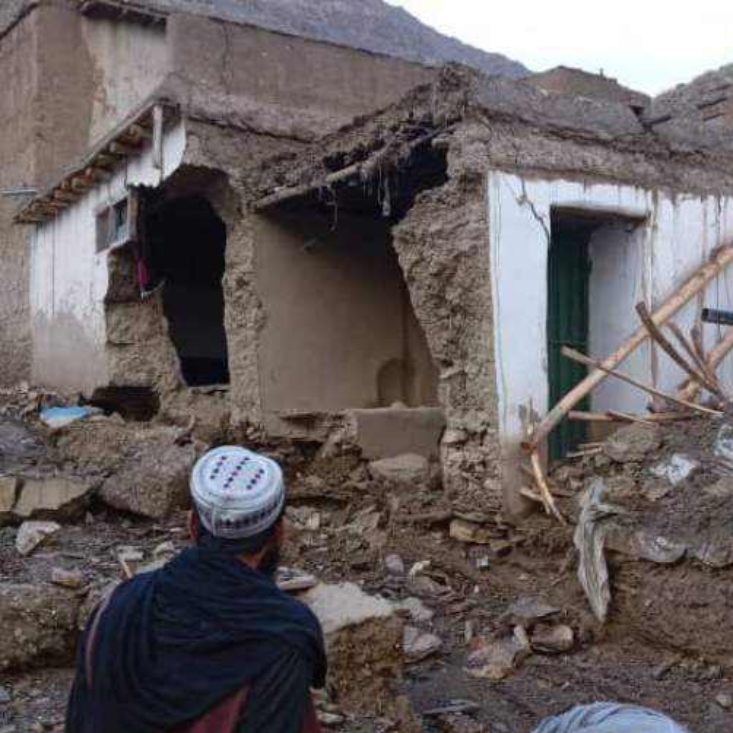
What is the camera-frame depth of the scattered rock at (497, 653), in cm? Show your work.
Edge pixels: (465, 670), (529, 642)
True size across the line of sight ≈ 37.7 cm
Size in the image = sqrt((529 - 465)^2 + (670 - 642)^2) = 70 px
Focal length ≈ 1000 px
Distance = focal length * true size / size in the image = 1000 * 37.7 / 70 = 538.6 cm
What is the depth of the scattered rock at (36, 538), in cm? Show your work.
Edge pixels: (18, 553), (57, 522)
True size across the line of sight ≈ 32.1 cm
Size in the image = sqrt((57 - 18)^2 + (553 - 522)^2) = 50 px
Distance = focal length * true size / size in the image = 1000 * 32.1 / 50 = 642.0 cm
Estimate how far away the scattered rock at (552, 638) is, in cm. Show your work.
Edge pixels: (528, 638), (577, 638)
True size across the line of sight ≈ 27.6 cm
Size in the image = 577 - 528 = 49 px
Distance = focal length * true size / size in the image = 1000 * 27.6 / 49 = 563.3 cm
